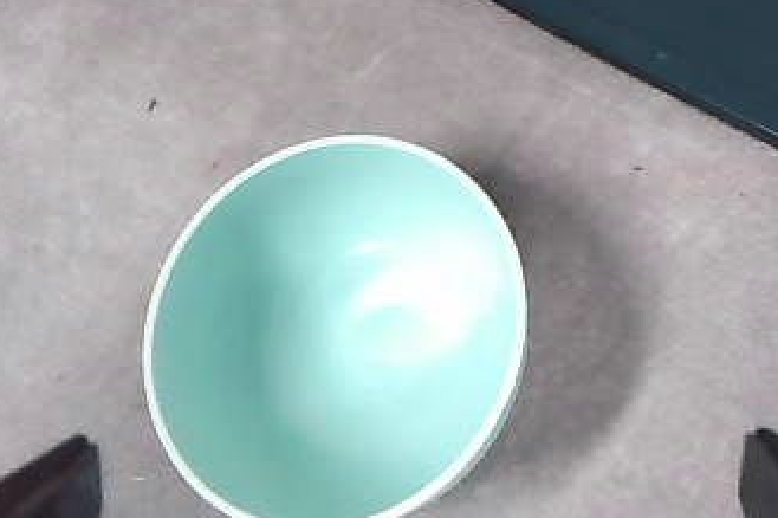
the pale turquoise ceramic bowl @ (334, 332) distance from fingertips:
245 millimetres
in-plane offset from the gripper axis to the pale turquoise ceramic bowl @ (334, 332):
left 30 millimetres; down 99 millimetres
